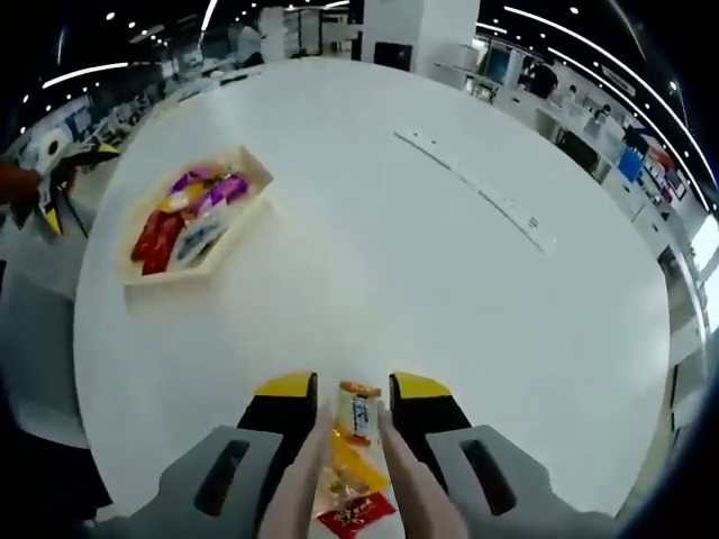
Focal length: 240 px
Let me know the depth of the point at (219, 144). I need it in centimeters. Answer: Approx. 33.3 cm.
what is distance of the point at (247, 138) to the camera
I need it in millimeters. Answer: Approx. 338 mm.
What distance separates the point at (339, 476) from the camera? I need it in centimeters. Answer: Approx. 10.9 cm.
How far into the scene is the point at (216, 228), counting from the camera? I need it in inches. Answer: Approx. 7.3 in.
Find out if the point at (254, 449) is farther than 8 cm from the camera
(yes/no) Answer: No.
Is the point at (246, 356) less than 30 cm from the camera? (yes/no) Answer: Yes.
